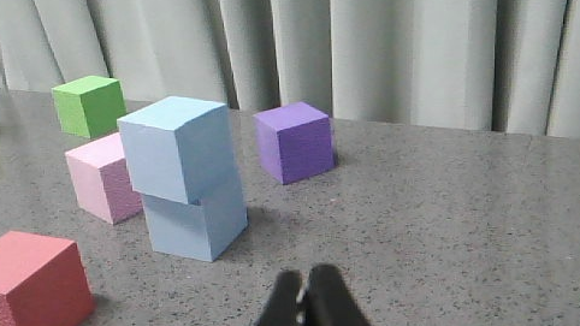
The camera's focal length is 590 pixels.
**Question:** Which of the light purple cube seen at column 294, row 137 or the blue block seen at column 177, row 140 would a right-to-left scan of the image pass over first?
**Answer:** the light purple cube

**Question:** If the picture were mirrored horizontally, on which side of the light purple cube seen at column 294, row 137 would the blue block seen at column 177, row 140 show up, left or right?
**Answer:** right

